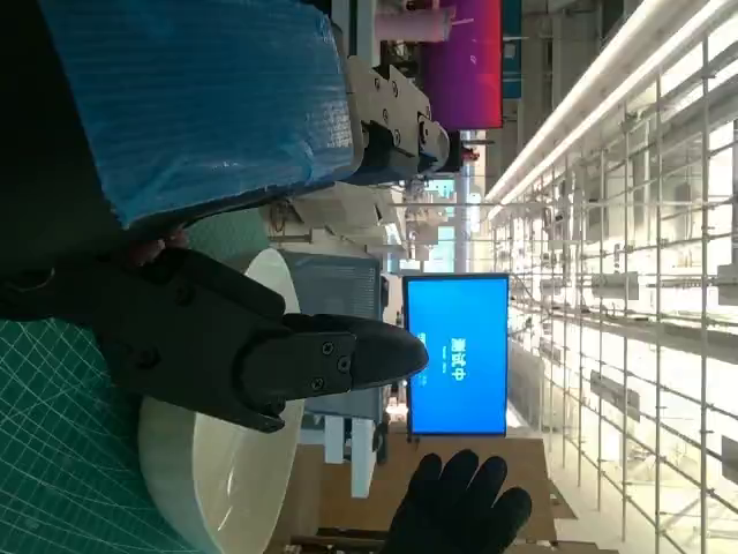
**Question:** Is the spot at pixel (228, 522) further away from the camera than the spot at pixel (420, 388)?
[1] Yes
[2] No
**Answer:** 2

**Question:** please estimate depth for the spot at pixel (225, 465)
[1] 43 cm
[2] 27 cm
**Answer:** 1

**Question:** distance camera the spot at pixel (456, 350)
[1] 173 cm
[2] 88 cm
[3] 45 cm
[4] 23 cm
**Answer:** 1

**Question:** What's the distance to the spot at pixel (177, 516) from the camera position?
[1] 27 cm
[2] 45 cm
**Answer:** 1

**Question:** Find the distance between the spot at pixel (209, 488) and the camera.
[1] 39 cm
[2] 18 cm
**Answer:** 1

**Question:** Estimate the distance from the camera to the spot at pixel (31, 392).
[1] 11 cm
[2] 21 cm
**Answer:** 2

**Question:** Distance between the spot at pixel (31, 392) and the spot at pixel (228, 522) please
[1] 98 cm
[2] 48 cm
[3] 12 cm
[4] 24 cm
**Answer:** 4

